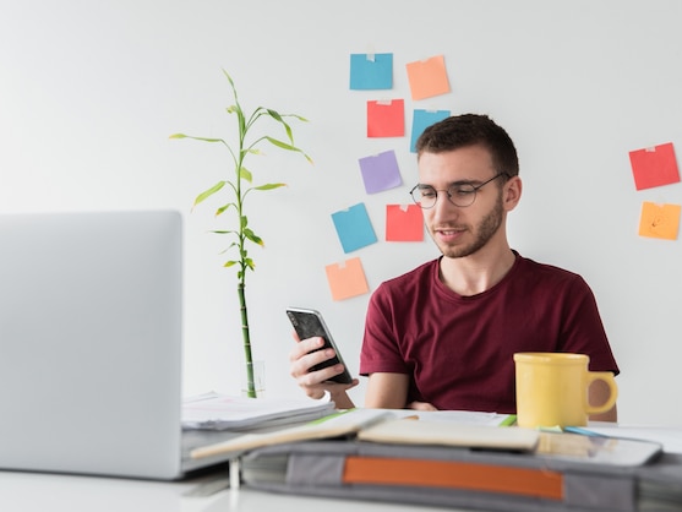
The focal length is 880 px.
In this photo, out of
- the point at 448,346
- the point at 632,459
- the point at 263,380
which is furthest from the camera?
the point at 263,380

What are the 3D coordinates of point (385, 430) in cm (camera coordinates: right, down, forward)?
(4, 17, 83)

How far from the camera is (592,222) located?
8.32ft

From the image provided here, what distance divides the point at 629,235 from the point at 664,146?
0.88 ft

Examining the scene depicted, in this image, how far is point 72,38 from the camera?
2988 mm

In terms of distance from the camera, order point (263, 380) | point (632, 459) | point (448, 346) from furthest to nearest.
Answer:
point (263, 380) → point (448, 346) → point (632, 459)

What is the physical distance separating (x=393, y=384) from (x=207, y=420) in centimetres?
94

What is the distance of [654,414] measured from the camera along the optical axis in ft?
8.19

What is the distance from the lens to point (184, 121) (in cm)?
288

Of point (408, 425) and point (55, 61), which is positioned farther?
point (55, 61)

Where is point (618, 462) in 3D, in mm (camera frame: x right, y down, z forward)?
(238, 177, 754)

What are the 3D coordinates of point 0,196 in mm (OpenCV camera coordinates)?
(-1186, -207, 3061)

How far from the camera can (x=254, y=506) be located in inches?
30.4

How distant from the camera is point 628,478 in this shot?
71 cm

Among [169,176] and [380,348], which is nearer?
[380,348]

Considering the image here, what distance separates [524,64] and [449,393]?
1.17 metres

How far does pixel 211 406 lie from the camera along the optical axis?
118 cm

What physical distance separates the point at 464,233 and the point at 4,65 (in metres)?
1.94

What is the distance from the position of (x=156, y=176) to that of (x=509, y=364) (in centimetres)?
153

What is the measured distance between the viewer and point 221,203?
2.83 meters

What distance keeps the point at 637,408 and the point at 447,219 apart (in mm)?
997

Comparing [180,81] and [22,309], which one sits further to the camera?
[180,81]

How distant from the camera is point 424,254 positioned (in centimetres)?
266
